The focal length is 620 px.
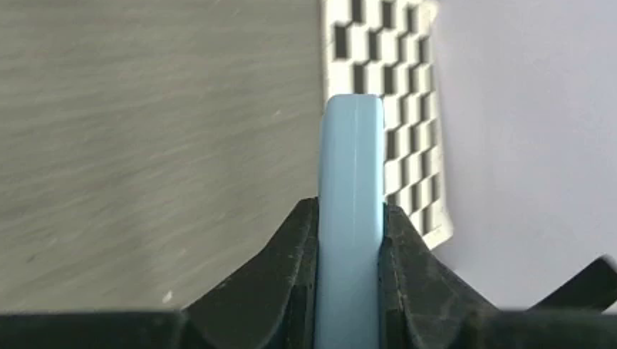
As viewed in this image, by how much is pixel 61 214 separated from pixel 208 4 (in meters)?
0.177

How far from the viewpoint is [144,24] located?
0.378 metres

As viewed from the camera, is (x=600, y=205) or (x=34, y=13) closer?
(x=34, y=13)

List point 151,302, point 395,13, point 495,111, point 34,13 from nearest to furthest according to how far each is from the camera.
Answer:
point 34,13 < point 151,302 < point 395,13 < point 495,111

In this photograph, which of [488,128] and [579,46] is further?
[488,128]

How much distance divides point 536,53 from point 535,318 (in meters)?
0.815

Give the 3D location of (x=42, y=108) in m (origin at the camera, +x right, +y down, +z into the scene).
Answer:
(-0.135, -0.034, 0.321)

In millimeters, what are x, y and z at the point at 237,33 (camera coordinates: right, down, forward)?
(-52, -105, 456)

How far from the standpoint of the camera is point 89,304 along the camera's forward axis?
0.353 metres

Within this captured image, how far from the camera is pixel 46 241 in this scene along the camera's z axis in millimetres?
328

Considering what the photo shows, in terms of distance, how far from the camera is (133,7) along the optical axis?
370mm

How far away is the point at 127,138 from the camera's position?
1.217 ft

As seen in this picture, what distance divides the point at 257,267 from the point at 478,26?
779 millimetres

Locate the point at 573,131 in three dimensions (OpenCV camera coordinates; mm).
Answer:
(347, -56, 777)

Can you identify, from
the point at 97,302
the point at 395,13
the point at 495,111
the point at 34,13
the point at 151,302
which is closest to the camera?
the point at 34,13

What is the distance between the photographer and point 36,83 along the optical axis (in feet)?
1.045

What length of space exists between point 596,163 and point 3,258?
700 mm

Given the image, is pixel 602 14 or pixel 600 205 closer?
pixel 602 14

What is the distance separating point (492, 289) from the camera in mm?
890

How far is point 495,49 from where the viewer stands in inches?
31.65

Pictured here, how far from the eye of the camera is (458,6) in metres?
0.815

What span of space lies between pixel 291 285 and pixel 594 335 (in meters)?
0.060

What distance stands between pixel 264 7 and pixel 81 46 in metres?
0.179
